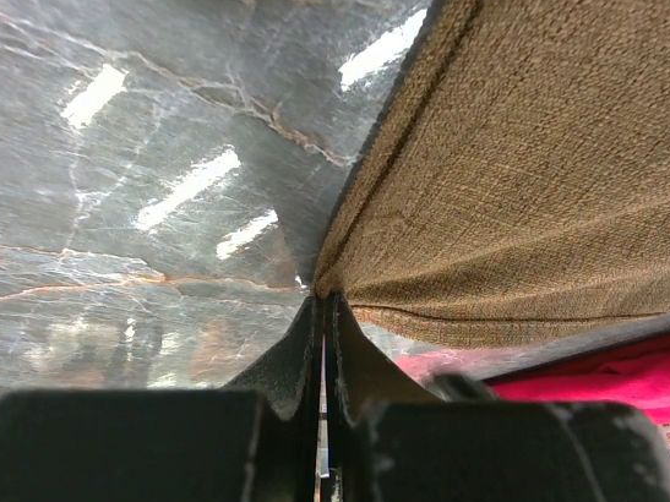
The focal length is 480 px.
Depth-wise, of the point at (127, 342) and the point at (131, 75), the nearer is the point at (131, 75).
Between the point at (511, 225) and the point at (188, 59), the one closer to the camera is the point at (188, 59).
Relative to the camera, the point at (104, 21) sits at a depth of 6 cm.
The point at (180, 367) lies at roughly 21 cm from the camera.
